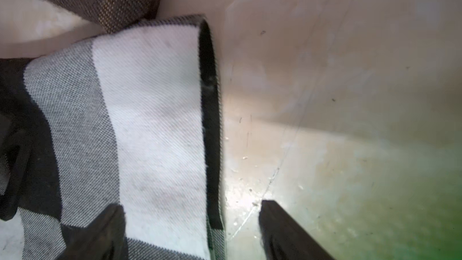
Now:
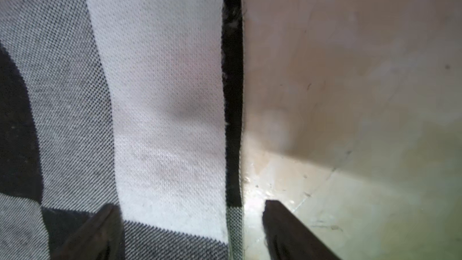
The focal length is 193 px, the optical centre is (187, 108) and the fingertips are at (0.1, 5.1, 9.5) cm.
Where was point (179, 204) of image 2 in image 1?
[170, 228]
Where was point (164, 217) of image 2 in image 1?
[159, 237]
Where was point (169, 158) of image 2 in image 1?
[162, 190]
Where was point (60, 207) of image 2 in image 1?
[76, 225]
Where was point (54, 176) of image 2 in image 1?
[71, 199]
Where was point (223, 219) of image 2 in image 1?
[205, 242]
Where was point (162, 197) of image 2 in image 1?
[156, 222]
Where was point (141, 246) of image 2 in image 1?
out of view
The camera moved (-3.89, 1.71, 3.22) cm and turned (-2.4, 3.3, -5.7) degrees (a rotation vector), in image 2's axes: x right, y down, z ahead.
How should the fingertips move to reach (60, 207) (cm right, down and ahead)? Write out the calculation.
Same point in image 1: (76, 225)
Lens distortion: small
With the camera's turn undone = (76, 225) rotated by (2.4, -3.3, 5.7) degrees = (53, 206)
Disparity in x = 53 − 60 = -7 px, too small to triangulate
Depth ≈ 16.0 cm
Right of the camera ≈ -10.6 cm
Down from the camera ≈ 7.7 cm
From the fingertips = (right, down, depth) − fingertips = (-10.6, 7.7, 16.0) − (0.1, 5.1, 9.5) = (-10.7, 2.6, 6.5) cm
Between the fingers? no
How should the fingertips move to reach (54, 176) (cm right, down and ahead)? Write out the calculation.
Same point in image 1: (71, 199)
Lens distortion: small
With the camera's turn undone = (71, 199) rotated by (2.4, -3.3, 5.7) degrees = (49, 180)
Disparity in x = 49 − 54 = -5 px, too small to triangulate
Depth ≈ 15.3 cm
Right of the camera ≈ -10.5 cm
Down from the camera ≈ 5.0 cm
From the fingertips = (right, down, depth) − fingertips = (-10.5, 5.0, 15.3) − (0.1, 5.1, 9.5) = (-10.6, -0.1, 5.8) cm
Between the fingers? no
